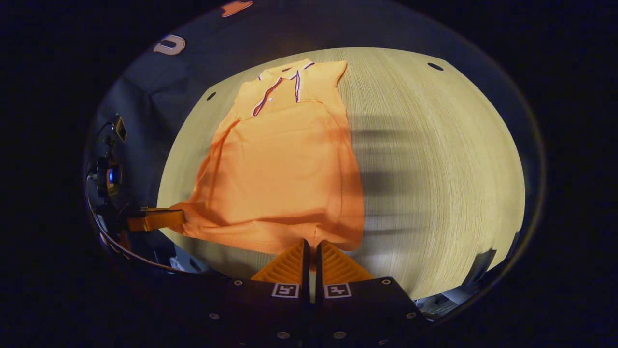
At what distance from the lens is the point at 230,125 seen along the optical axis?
0.284 metres

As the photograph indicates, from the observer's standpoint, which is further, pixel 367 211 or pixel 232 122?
pixel 232 122

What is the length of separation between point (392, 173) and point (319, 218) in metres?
0.114

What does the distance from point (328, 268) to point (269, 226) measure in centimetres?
11.6

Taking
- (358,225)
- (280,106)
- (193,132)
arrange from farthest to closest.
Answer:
(193,132)
(280,106)
(358,225)

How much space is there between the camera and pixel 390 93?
0.726 feet

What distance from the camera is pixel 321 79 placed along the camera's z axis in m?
0.271

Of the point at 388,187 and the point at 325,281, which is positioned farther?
the point at 388,187

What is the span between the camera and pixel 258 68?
1.354ft

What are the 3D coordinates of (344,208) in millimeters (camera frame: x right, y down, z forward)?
(42, 41, 179)

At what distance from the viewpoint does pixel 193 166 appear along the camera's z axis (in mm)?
308

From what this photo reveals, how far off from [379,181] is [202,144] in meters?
0.415

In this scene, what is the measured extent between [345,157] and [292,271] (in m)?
0.165

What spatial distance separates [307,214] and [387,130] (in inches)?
7.02

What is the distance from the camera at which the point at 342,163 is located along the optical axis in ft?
0.655

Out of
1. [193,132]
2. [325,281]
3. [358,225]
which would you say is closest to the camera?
[325,281]

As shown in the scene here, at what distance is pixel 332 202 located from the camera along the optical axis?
0.186 metres

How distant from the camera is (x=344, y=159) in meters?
0.201

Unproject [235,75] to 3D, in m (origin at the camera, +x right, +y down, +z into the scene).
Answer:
(-0.320, -0.500, 0.461)

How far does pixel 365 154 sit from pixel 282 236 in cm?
16.5

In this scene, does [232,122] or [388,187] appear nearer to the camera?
[388,187]

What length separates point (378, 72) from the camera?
0.250 metres

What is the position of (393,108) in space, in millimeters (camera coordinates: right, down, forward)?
(143, -136, 210)
